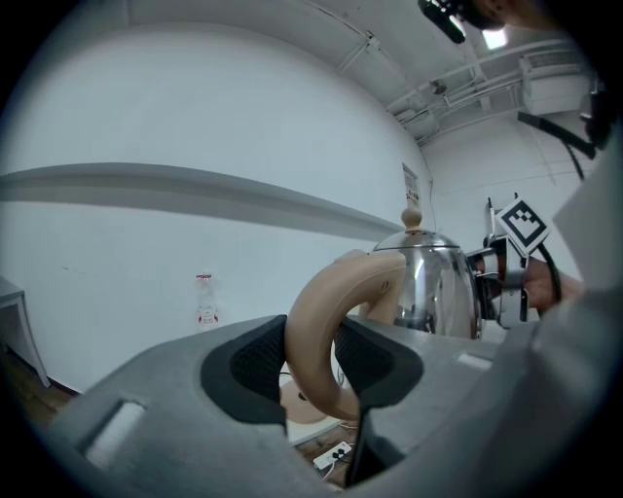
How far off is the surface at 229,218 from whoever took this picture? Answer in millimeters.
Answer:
646 mm
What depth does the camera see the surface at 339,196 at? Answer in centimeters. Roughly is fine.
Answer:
78 cm
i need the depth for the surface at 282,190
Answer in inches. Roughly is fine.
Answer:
25 in
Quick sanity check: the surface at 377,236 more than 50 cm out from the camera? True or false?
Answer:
true
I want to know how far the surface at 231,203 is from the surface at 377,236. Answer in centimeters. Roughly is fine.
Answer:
112 cm
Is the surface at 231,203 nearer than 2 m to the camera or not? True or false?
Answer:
true
